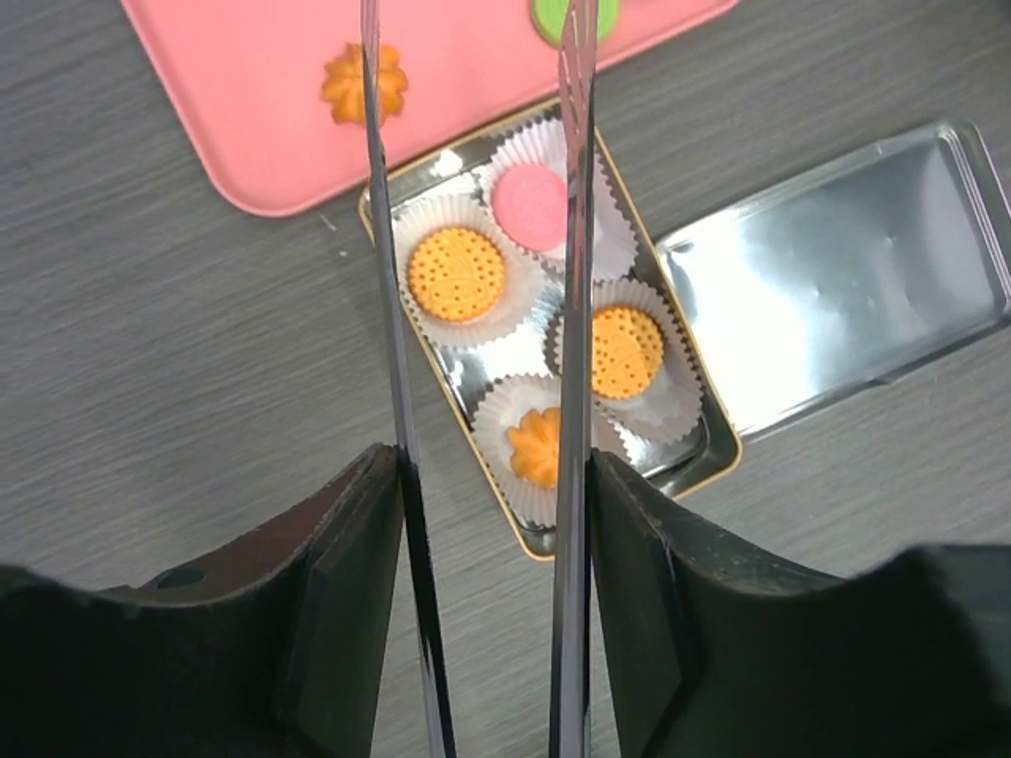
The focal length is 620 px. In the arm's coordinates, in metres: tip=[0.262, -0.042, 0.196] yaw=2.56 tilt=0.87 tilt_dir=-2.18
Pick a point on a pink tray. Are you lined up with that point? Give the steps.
Pink tray: pixel (237, 62)
Where the gripper would land, going straight down: (483, 418)
Error right in the image ≈ -0.126 m
Error up in the image ≈ 0.182 m
Image right, in the arm's axes = (cos(yaw), sin(yaw)) = (cos(2.56), sin(2.56)) = (-0.836, 0.549)
Image up, in the arm's axes = (-sin(yaw), cos(yaw)) = (-0.549, -0.836)
Move = error right × image right + error up × image up = -0.126 × (-0.836, 0.549) + 0.182 × (-0.549, -0.836) = (0.005, -0.221) m
New position = tip + move = (0.262, -0.042) + (0.005, -0.221) = (0.267, -0.263) m
Length of the move = √(0.005² + (-0.221)²) = 0.221 m
Lined up (within 0.02 m)? 0.221 ≥ 0.02, so no
